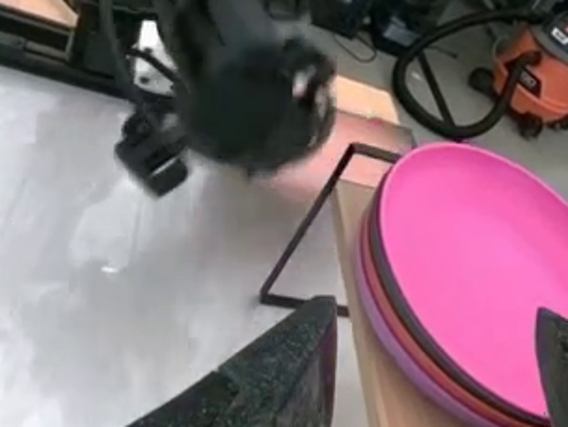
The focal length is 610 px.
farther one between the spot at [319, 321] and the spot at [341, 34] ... The spot at [341, 34].
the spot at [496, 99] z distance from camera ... 2.734 m.
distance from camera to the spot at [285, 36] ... 0.333 m.
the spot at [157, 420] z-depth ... 0.065 m.
